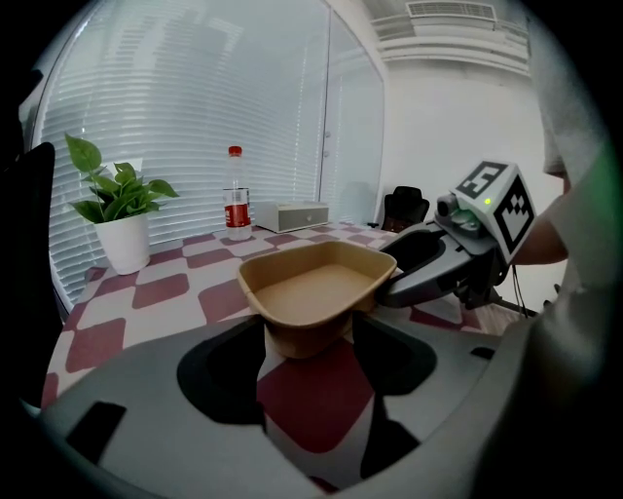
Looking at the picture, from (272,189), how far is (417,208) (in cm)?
155.3

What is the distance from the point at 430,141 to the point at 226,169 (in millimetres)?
1903

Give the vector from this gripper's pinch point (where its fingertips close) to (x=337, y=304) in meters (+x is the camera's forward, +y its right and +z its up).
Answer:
(0.036, 0.021, -0.007)

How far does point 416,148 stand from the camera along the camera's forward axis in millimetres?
1191

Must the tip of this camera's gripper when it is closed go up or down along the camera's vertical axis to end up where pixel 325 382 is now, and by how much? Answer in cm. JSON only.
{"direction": "down", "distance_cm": 3.9}

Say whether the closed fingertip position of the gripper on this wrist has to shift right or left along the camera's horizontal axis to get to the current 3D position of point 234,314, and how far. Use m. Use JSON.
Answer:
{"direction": "left", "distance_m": 0.083}

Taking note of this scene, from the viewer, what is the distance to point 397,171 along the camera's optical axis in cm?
139.0

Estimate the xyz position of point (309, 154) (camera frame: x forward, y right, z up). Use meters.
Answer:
(0.624, -0.002, 0.437)

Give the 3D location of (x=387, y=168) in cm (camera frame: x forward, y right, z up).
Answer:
(143.9, 89.3, 90.2)

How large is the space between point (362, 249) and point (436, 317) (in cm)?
12.9

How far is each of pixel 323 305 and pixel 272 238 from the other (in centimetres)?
25.9

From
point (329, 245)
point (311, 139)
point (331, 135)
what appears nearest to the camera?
point (329, 245)

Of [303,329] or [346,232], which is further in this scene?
[346,232]

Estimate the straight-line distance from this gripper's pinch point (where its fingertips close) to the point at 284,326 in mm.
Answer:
43

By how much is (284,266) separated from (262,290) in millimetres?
42

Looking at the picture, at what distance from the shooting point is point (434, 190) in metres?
1.23

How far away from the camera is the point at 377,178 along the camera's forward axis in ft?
4.33

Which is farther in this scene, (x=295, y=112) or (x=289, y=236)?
(x=295, y=112)

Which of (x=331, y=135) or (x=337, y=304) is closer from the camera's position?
(x=337, y=304)

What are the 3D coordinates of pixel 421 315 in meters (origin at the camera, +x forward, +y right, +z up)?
(0.137, 0.129, -0.079)

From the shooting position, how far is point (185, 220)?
0.34m

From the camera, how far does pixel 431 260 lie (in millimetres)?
119

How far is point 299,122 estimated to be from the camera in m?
0.52

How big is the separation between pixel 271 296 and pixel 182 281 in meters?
0.14

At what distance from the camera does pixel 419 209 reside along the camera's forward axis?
4.418ft

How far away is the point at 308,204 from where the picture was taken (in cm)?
56.2

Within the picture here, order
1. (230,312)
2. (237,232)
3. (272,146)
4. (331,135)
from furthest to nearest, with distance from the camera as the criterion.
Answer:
(331,135) → (272,146) → (237,232) → (230,312)
